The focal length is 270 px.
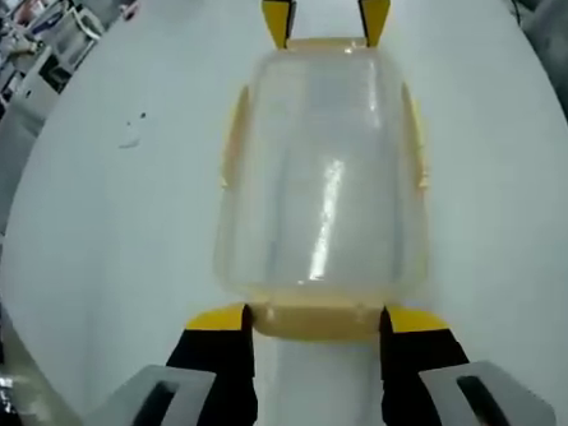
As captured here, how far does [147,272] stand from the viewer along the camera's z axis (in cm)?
26.9

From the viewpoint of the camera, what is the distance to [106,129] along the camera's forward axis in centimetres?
39.1

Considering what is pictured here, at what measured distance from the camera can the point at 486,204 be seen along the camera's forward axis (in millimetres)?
189

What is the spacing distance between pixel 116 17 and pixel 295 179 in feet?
6.101

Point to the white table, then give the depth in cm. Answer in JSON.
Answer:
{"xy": [130, 217], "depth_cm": 30.1}

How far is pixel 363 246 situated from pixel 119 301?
11.07 inches

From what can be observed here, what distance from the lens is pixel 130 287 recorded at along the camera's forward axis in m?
0.270

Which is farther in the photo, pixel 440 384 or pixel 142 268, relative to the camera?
pixel 142 268

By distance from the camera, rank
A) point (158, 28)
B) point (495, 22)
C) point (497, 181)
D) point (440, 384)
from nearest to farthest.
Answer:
point (440, 384) < point (497, 181) < point (495, 22) < point (158, 28)

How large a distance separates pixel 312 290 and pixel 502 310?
0.162 meters

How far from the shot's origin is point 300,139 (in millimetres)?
214

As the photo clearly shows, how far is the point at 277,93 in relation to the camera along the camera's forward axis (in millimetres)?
231

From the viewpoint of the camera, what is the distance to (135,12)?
647 millimetres

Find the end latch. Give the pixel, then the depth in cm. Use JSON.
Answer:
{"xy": [315, 322], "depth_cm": 11.8}

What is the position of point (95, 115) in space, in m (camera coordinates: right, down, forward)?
(-0.397, -0.181, 0.431)

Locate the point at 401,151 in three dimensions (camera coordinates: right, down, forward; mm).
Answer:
(92, -48, 195)

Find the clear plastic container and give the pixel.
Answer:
(322, 179)

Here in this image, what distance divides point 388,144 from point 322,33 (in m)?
0.227

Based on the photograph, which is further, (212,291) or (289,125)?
(212,291)

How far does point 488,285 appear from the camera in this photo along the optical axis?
17.0 cm
